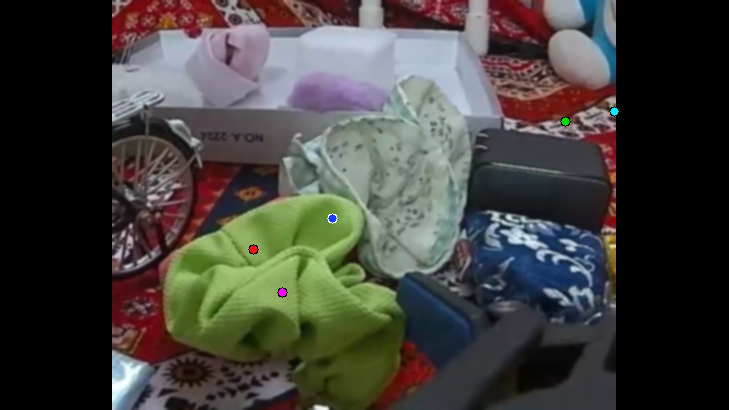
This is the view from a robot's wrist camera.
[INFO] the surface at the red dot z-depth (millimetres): 177
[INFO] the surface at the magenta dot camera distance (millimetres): 132
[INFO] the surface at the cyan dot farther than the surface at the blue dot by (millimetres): 222
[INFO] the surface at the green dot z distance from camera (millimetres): 387
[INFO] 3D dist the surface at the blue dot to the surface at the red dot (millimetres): 29
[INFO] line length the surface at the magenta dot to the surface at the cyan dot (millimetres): 370
